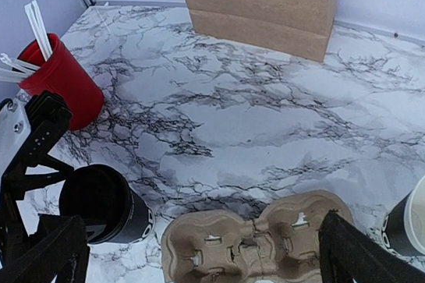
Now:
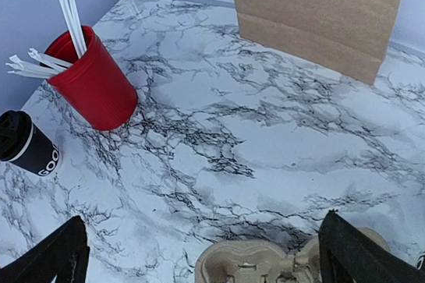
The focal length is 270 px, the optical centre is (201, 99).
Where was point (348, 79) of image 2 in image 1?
[298, 58]
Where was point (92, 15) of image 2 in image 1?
[60, 27]
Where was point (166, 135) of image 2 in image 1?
[130, 127]
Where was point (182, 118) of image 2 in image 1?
[144, 111]
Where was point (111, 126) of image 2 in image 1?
[81, 125]
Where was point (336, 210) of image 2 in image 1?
[294, 179]
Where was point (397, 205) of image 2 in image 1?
[356, 169]
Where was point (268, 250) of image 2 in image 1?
[227, 219]
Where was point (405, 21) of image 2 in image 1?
[352, 0]
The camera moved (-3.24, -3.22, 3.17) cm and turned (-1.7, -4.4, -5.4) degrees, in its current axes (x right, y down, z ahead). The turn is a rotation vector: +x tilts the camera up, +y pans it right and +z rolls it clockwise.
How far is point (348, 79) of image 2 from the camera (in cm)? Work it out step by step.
Match in image 1: (298, 58)
Lens distortion: too large to triangulate
Depth ≈ 39.4 cm
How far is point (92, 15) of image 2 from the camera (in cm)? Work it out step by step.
Match in image 1: (60, 27)
Lens distortion: too large to triangulate
Depth ≈ 71.4 cm
